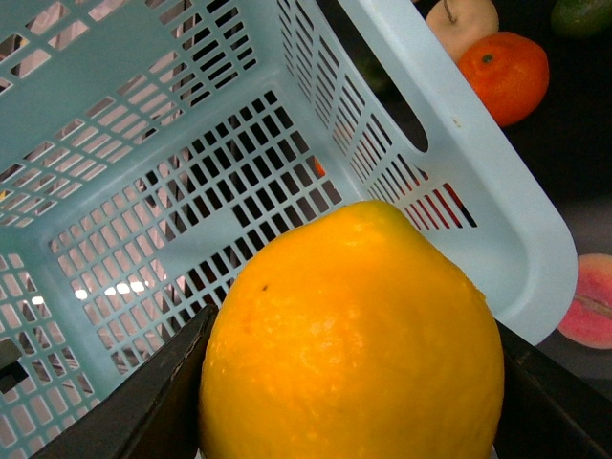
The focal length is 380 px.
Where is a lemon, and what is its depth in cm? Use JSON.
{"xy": [354, 344], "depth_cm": 6.3}
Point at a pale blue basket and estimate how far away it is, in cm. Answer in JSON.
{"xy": [459, 143], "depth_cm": 14.8}
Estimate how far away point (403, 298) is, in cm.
6.7
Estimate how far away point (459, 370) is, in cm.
6.6
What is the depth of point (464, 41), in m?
0.430
